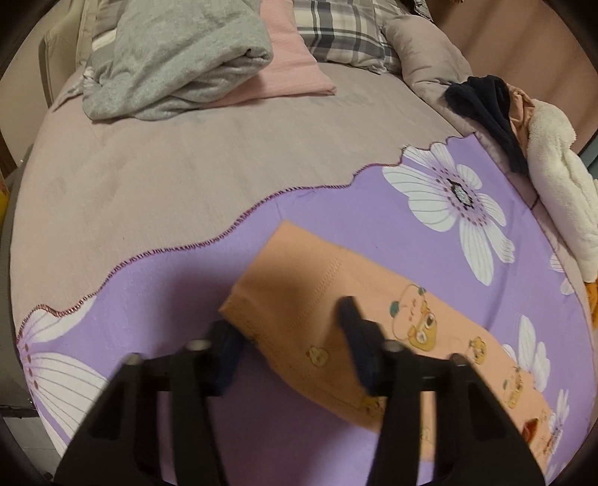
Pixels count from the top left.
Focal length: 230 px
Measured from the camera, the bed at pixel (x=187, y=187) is 5.4 inches away.
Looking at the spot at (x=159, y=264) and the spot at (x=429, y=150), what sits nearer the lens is the spot at (x=159, y=264).
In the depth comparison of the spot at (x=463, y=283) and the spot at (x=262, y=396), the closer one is the spot at (x=262, y=396).
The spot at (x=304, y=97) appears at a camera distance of 9.7 inches.
